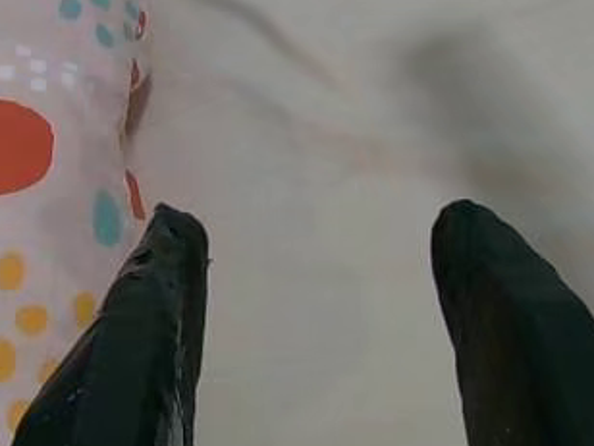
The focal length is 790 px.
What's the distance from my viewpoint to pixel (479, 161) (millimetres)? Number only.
455
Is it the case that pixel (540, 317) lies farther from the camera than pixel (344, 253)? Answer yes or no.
No
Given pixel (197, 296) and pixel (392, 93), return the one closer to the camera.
pixel (197, 296)
